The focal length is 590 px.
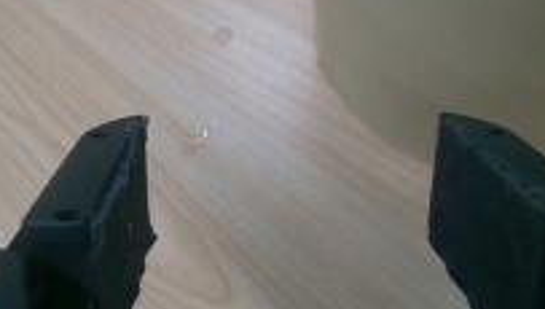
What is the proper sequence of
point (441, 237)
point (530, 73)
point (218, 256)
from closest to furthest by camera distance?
point (441, 237) → point (530, 73) → point (218, 256)

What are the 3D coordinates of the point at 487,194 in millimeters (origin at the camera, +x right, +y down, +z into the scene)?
(29, 5, 82)

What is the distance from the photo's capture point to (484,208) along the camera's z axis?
83 millimetres

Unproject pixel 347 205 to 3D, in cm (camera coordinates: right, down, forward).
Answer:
(2.5, 1.7, 20.1)

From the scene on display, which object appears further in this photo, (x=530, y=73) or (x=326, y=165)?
(x=326, y=165)

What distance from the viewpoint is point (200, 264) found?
0.634 feet

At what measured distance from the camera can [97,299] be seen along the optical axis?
0.07 metres

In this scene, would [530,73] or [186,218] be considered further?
[186,218]

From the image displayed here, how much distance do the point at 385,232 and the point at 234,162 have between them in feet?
0.19

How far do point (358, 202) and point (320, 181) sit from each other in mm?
15

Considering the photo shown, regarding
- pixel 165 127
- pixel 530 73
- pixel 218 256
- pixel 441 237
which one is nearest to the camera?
pixel 441 237

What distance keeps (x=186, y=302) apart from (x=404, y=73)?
0.321 feet

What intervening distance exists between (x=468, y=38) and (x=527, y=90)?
22 millimetres

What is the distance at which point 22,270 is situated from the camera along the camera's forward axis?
0.201 feet

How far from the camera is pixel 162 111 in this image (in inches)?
8.70

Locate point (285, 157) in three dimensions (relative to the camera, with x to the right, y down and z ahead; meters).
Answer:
(0.005, 0.001, 0.211)

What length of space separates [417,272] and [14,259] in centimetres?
15.0

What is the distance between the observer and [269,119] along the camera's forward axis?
218 millimetres

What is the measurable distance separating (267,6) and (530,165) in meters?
0.18

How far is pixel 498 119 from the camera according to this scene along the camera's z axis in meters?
0.17

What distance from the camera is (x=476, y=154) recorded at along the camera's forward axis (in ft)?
0.28

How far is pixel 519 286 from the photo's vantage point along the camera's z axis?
7.5 cm
